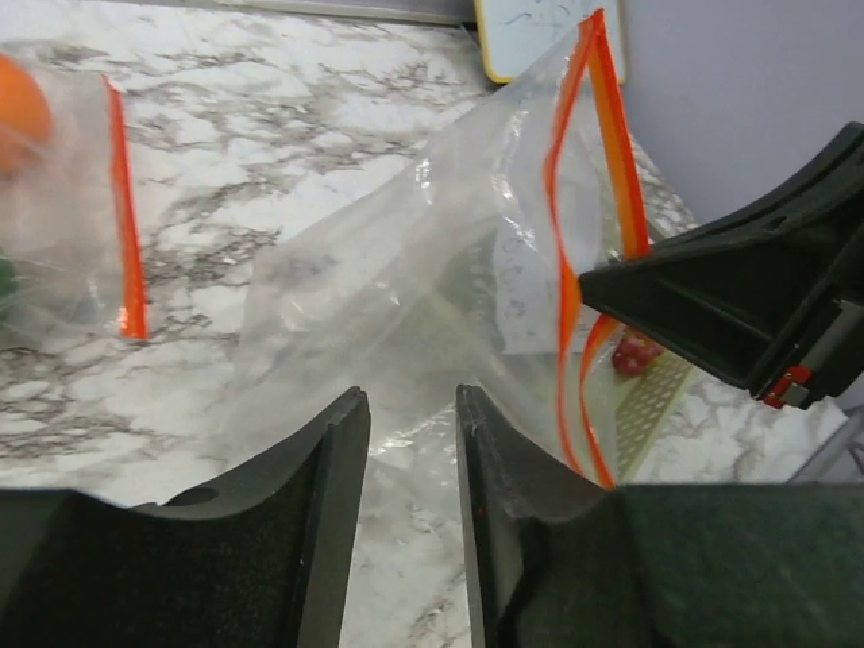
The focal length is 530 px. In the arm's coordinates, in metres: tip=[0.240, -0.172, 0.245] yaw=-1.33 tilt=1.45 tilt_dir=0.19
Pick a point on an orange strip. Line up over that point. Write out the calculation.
Orange strip: at (132, 320)
Where the gripper would land: (272, 546)
Offset right in the picture: about -0.101 m
Offset up in the picture: about 0.093 m
Picture right, in the arm's axes = (cos(yaw), sin(yaw)) = (cos(-1.33), sin(-1.33)) = (0.238, -0.971)
Picture up, in the arm's axes = (-sin(yaw), cos(yaw)) = (0.971, 0.238)
Move = offset right * picture right + offset up * picture up = -0.101 * (0.238, -0.971) + 0.093 * (0.971, 0.238) = (0.066, 0.120) m
Goal = tip + move = (0.240, -0.172) + (0.066, 0.120) = (0.306, -0.052) m
Length of the move = sqrt(0.066^2 + 0.120^2) = 0.137 m
Lined up before the move (within 0.02 m)? 0.137 >= 0.02, so no
